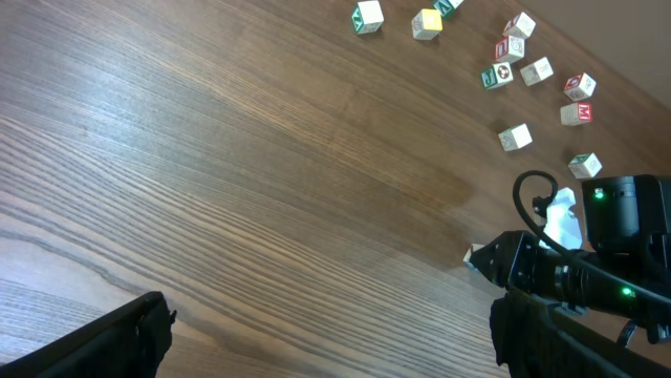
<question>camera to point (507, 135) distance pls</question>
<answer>roughly 51.9 centimetres</answer>
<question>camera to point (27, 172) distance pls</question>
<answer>roughly 35.7 centimetres</answer>
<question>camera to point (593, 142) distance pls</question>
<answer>roughly 59.3 centimetres</answer>
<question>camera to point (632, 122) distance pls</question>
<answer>roughly 62.5 centimetres</answer>
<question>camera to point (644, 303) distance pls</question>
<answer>roughly 27.4 centimetres</answer>
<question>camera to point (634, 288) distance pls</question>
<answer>roughly 27.0 centimetres</answer>
